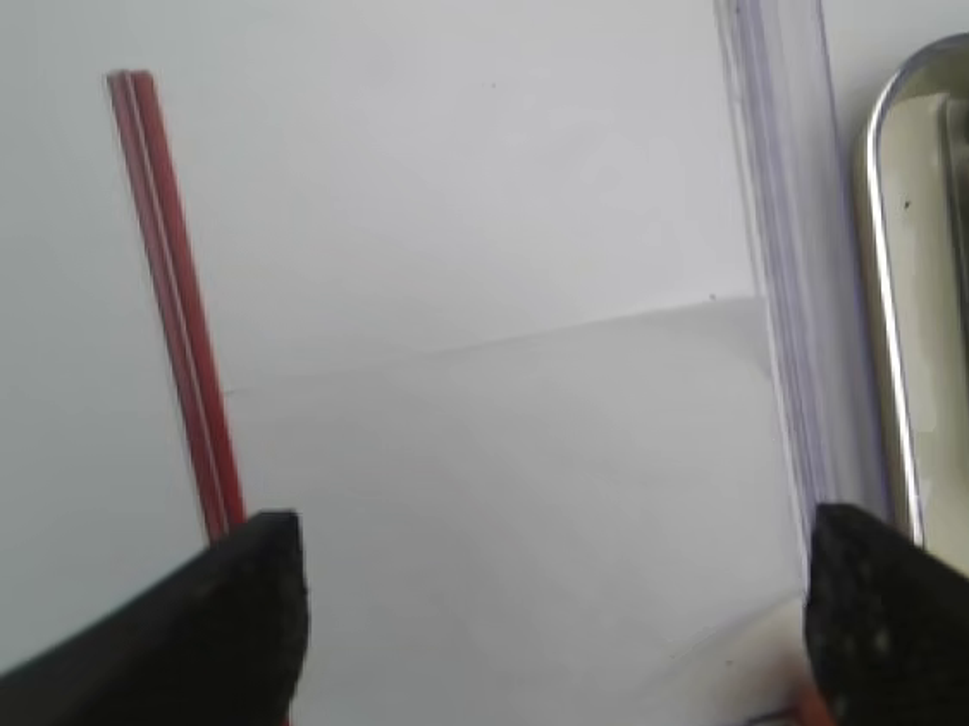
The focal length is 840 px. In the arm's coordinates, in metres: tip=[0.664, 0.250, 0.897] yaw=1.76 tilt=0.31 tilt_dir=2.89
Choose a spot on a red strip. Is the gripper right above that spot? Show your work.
Red strip: at (181, 377)
Going straight down, the gripper lands at: (493, 434)
Offset right in the picture: about -0.083 m
Offset up in the picture: about 0.017 m
Picture right, in the arm's axes = (cos(yaw), sin(yaw)) = (cos(1.76), sin(1.76)) = (-0.188, 0.982)
Picture up, in the arm's axes = (-sin(yaw), cos(yaw)) = (-0.982, -0.188)
Move = offset right * picture right + offset up * picture up = -0.083 * (-0.188, 0.982) + 0.017 * (-0.982, -0.188) = (-0.001, -0.085) m
Target = tip + move = (0.664, 0.250) + (-0.001, -0.085) = (0.663, 0.165) m
Distance to move = sqrt((-0.001)^2 + (-0.085)^2) = 0.085 m
Lined up (within 0.02 m)? 0.085 >= 0.02, so no
